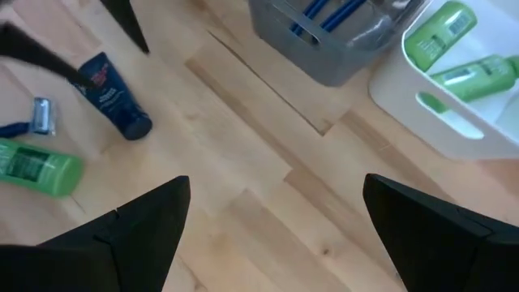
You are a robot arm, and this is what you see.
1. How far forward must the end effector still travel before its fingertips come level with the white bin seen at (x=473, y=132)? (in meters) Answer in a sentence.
The forward distance from the fingertips along the tool axis to the white bin seen at (x=473, y=132) is 0.106 m.
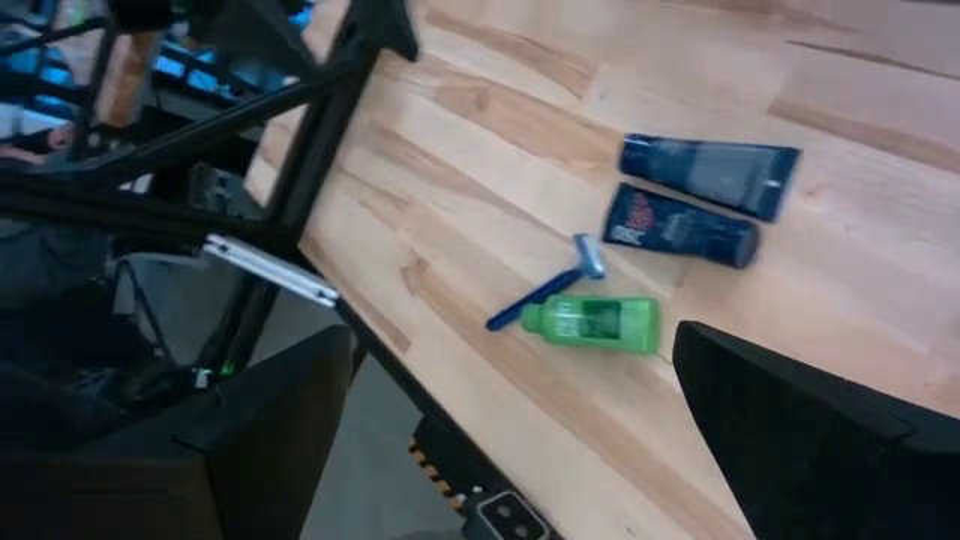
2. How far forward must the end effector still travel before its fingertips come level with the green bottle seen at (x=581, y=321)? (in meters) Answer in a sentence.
The forward distance from the fingertips along the tool axis to the green bottle seen at (x=581, y=321) is 0.206 m.
